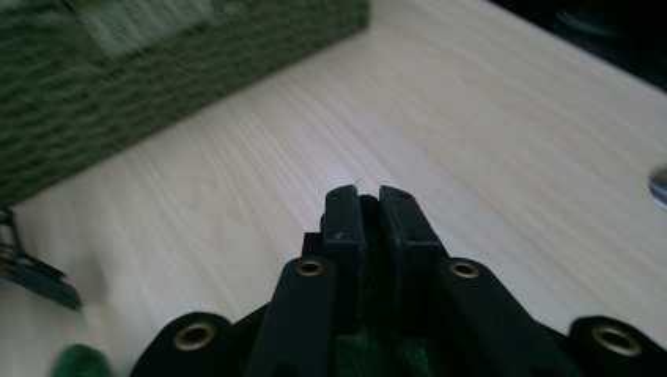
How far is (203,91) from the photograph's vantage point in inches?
11.41

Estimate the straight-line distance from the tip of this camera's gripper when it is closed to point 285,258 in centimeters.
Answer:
12.6

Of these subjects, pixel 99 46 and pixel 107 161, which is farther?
pixel 107 161

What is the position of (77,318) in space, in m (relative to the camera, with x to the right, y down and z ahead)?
(-0.159, 0.081, 0.211)

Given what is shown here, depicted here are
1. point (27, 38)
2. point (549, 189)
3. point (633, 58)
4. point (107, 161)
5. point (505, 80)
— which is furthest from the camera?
point (633, 58)

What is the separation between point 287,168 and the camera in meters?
0.263

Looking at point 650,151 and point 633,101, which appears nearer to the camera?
point 650,151

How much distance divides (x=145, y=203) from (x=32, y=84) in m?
0.100

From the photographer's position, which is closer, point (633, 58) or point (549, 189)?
point (549, 189)

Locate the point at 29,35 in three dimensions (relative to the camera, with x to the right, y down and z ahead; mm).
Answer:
(-176, -89, 197)

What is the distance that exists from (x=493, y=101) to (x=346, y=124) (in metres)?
0.128

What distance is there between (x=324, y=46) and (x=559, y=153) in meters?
0.227

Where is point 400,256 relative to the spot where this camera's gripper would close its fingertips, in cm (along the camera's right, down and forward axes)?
(0.6, 0.8, -3.8)

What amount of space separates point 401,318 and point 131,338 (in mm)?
196

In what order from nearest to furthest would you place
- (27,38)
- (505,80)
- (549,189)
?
(27,38), (549,189), (505,80)

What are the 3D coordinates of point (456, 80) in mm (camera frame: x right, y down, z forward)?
(112, -97, 307)

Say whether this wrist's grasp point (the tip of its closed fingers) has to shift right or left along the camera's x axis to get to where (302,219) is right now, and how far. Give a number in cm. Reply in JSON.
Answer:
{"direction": "left", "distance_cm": 3.0}

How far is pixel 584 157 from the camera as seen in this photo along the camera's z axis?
0.839ft

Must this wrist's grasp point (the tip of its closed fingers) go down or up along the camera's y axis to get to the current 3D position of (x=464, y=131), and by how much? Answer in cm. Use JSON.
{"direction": "up", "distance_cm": 5.3}

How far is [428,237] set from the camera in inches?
2.95

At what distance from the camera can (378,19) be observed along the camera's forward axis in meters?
0.361

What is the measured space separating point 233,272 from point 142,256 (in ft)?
0.217

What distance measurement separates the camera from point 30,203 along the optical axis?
10.24 inches

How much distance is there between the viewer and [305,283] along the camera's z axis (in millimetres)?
64

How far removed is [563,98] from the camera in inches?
11.40

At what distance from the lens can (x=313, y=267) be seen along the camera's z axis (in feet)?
0.232
